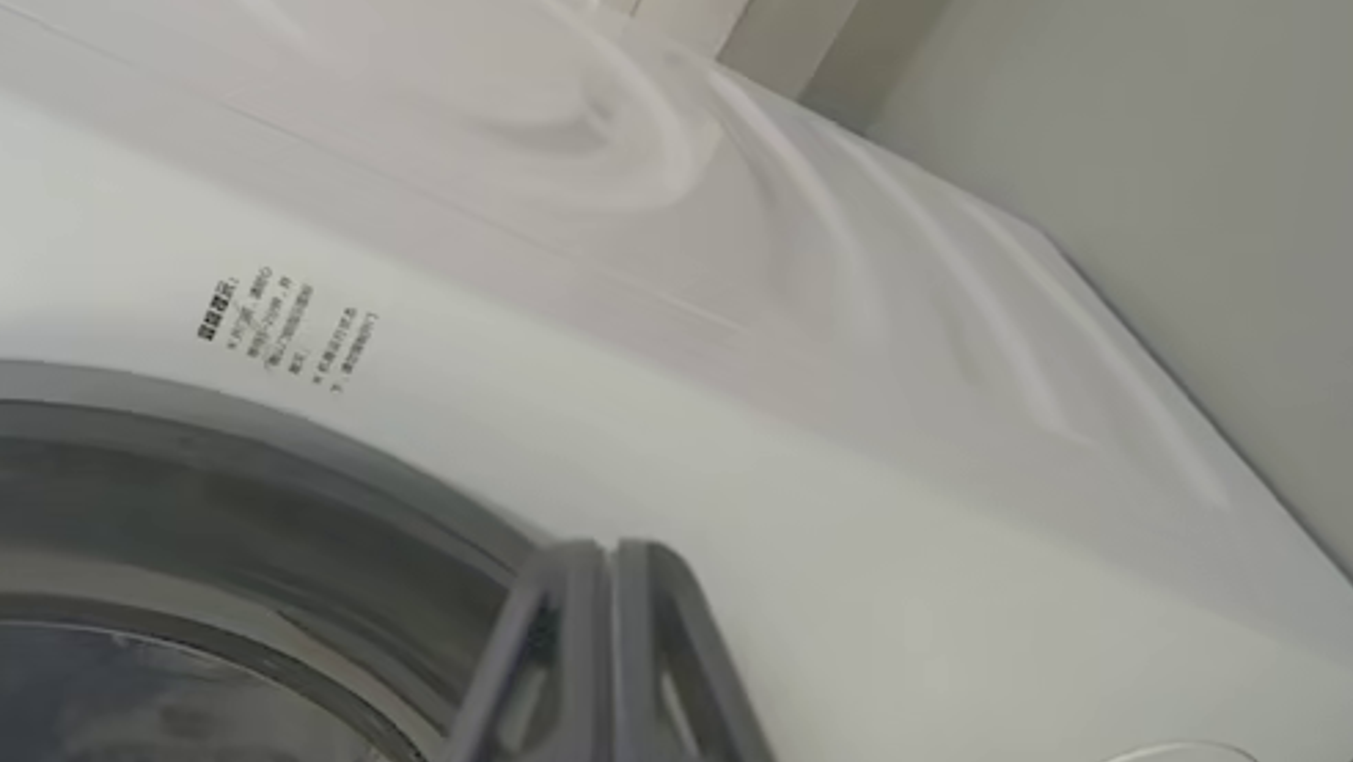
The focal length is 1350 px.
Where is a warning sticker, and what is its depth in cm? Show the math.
Location: (273, 317)
Endpoints: (212, 288), (361, 359)
Apparent span = sqrt((361 - 212)^2 + (359 - 288)^2) = 165 px
True span ≈ 4.5 cm
Distance from the camera = focal length * true span / apparent span = 1350 * 4.5 / 165 = 36.8 cm
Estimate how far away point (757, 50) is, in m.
1.138
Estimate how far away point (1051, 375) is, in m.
0.573
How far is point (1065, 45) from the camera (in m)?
0.888
